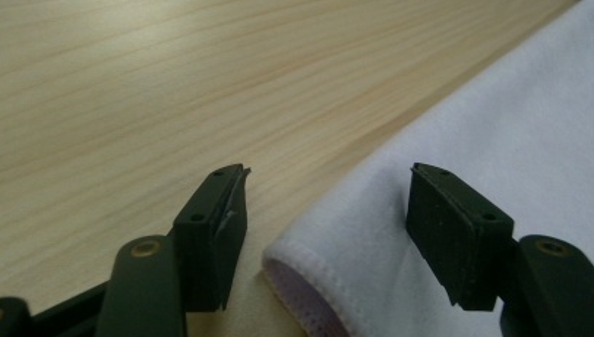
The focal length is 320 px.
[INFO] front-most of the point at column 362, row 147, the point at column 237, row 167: the point at column 237, row 167
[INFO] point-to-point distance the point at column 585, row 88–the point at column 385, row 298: 9 in
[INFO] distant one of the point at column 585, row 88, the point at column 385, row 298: the point at column 585, row 88
